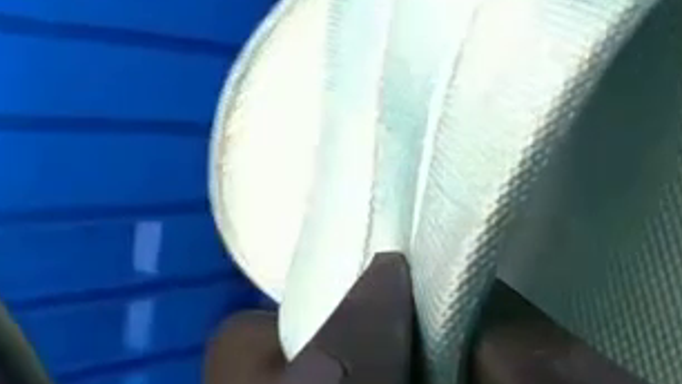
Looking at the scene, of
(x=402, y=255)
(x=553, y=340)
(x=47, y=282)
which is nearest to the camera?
(x=553, y=340)

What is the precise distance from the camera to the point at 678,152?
12.1 centimetres

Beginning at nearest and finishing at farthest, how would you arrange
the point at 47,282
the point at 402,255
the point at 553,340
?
the point at 553,340 → the point at 402,255 → the point at 47,282

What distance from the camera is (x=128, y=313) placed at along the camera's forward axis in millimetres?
276

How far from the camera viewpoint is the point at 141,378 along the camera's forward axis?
28.5cm

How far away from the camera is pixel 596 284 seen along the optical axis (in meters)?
0.129

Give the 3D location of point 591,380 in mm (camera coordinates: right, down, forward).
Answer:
(23, 17, 66)

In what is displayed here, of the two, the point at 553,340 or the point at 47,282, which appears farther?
the point at 47,282

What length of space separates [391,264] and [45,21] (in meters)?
0.178

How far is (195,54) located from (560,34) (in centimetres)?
20.7

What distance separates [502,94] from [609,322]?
0.064 meters

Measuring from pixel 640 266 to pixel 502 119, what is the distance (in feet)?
0.200

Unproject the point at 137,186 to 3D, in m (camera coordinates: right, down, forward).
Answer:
(-0.074, -0.002, 0.267)

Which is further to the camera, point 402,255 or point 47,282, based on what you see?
point 47,282

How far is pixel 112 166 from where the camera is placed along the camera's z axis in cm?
25.8

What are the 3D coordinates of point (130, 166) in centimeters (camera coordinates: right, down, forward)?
(-7.6, -0.9, 26.3)

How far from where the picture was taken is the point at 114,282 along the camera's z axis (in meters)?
0.269

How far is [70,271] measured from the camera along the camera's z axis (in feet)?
0.844

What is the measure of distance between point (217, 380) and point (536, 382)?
0.233 metres

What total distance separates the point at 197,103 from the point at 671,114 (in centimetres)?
19.2

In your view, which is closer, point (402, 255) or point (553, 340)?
point (553, 340)

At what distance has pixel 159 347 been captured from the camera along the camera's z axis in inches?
11.32

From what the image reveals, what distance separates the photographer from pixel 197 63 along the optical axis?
0.271 metres
